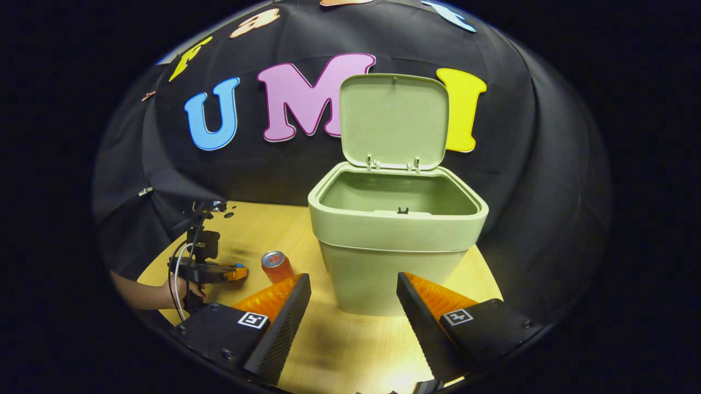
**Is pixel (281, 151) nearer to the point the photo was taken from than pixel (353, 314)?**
nope

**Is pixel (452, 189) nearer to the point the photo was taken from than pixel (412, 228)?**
nope

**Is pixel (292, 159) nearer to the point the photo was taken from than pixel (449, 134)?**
nope

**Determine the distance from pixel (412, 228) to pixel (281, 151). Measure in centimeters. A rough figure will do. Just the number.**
54

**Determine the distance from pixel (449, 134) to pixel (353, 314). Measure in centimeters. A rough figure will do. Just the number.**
59

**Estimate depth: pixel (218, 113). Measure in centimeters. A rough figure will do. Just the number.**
42

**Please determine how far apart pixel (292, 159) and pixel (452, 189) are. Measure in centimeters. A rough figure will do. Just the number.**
50

